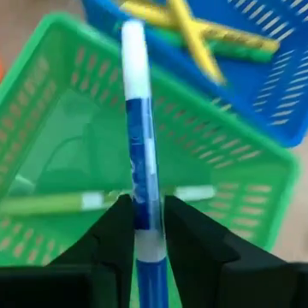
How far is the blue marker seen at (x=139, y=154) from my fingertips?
approximately 2.4 centimetres

